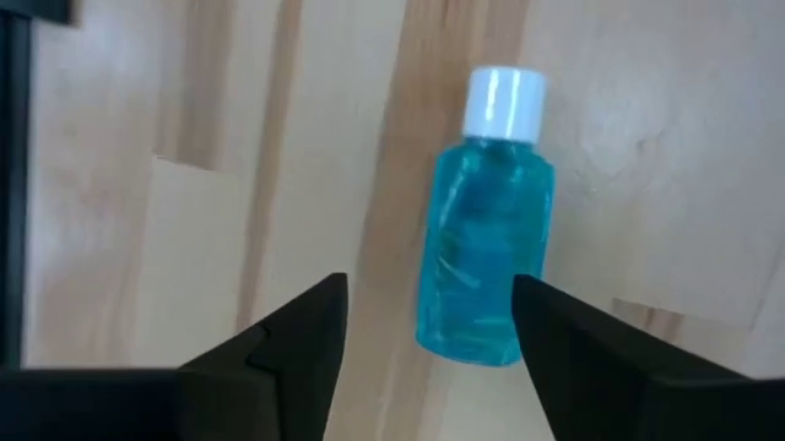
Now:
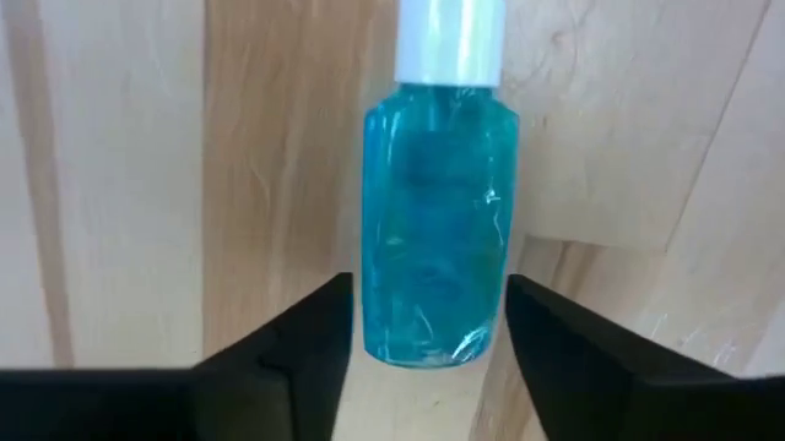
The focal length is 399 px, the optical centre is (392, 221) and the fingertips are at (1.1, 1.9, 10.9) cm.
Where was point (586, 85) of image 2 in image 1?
[666, 180]
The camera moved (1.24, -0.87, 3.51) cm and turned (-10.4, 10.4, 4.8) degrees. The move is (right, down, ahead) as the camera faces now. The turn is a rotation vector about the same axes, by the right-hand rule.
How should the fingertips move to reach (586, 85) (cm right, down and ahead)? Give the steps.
Same point in image 1: (666, 180)
Lens distortion: small, but there's too little parallax to triangulate reliably
Depth by eye ≈ 10.0 cm
Right of the camera = (x − centre x) × depth ÷ focal length = (586 − 392) × 10.0 ÷ 399 = 4.9 cm
Down from the camera = (y − centre y) × depth ÷ focal length = (85 − 221) × 10.0 ÷ 399 = -3.4 cm
Offset = (right, down, depth) − fingertips = (4.9, -3.4, 10.0) − (1.1, 1.9, 10.9) = (3.8, -5.3, -0.9) cm
Between the fingers? no
